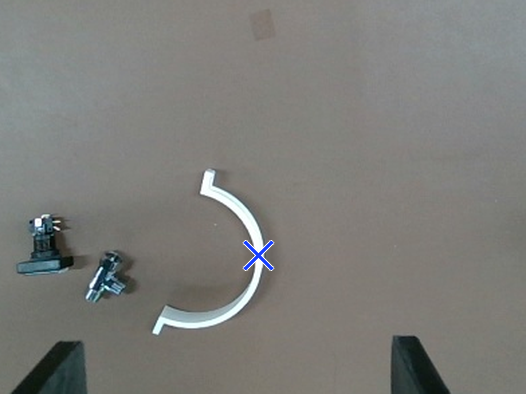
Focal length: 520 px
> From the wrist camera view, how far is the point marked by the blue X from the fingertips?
408 millimeters
